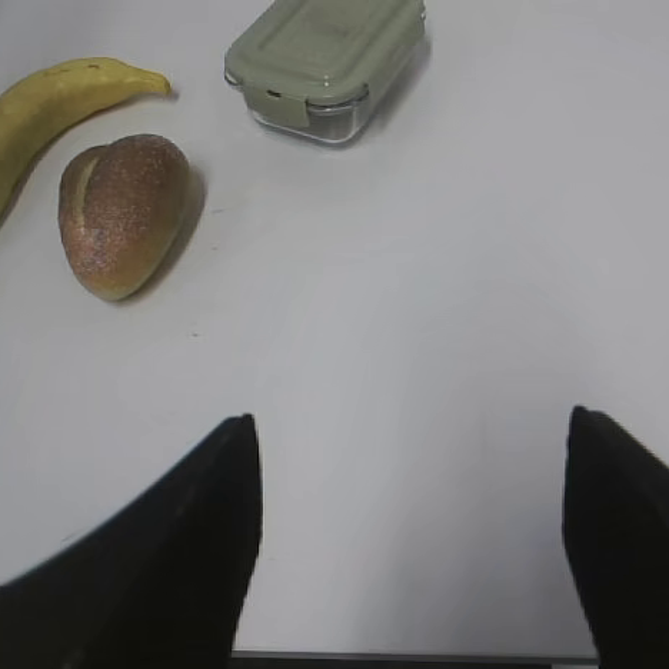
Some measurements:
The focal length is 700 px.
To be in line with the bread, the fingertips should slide 6.0 in to the left.
